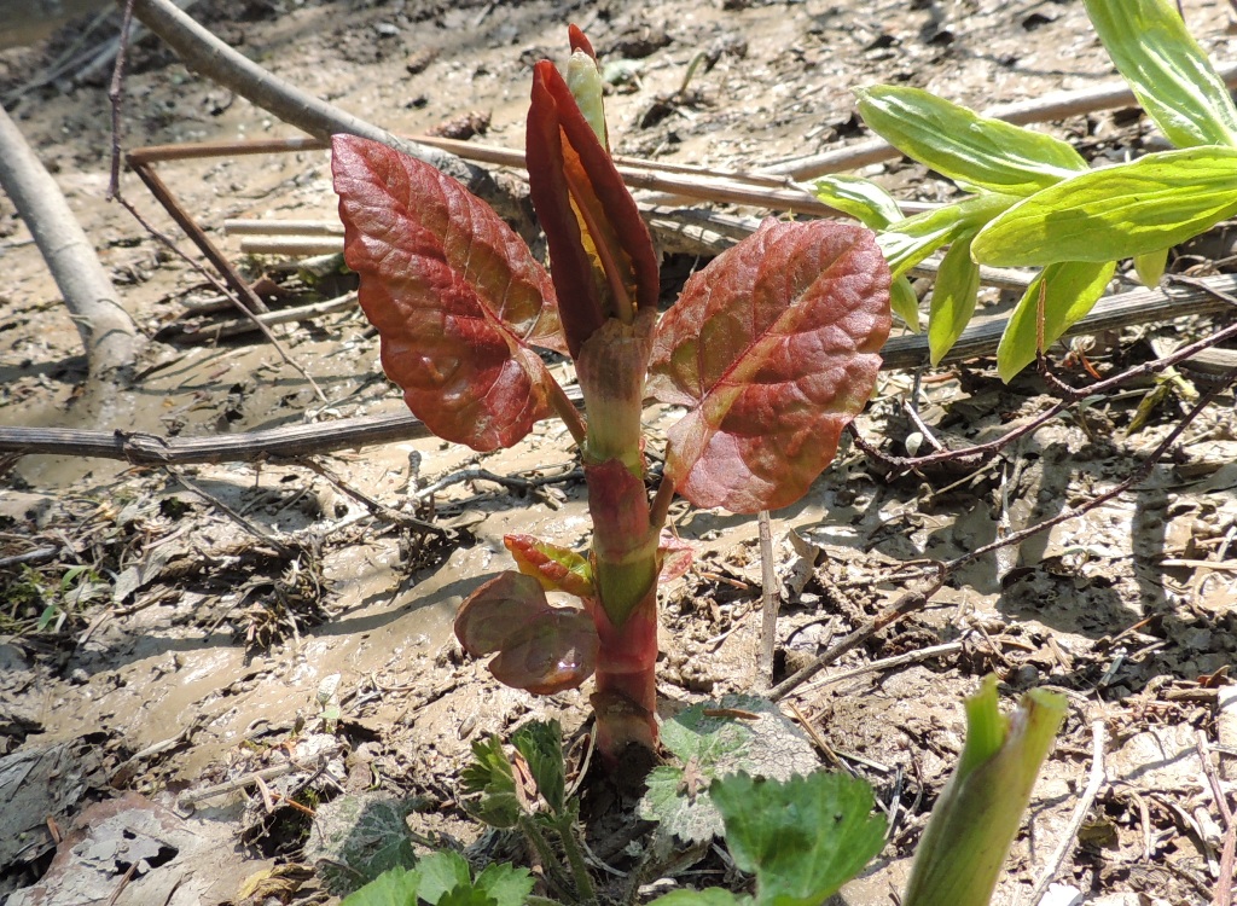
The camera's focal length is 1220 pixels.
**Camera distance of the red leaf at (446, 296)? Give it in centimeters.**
approx. 28.5 cm

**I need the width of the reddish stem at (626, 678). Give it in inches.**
approx. 0.6 in

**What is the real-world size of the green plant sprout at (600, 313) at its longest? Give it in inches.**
approx. 6.4 in

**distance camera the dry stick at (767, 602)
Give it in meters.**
approx. 0.368 m

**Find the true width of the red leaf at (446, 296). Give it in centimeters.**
approx. 4.0 cm

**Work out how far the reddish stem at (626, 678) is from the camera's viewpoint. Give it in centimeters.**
approx. 31.4 cm

